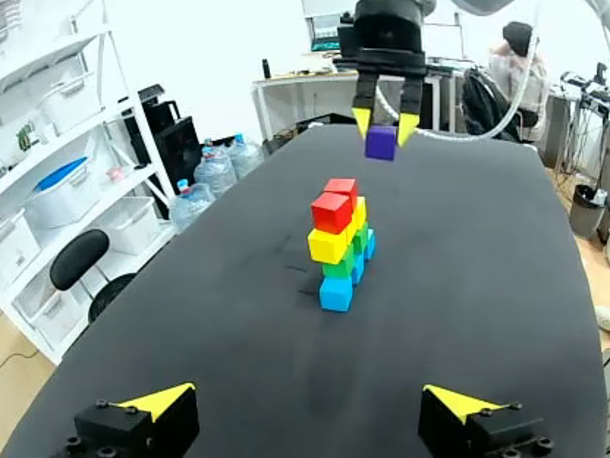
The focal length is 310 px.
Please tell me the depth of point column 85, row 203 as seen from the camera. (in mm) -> About 1237 millimetres.
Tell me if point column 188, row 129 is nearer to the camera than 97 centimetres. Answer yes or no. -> No
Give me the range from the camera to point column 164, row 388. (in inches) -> Somewhere near 11.4 inches.
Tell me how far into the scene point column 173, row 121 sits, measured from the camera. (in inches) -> 74.8 inches, roughly.
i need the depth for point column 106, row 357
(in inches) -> Point column 106, row 357 sits about 13.1 inches away.
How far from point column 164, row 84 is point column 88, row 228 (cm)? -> Around 126.2 centimetres.
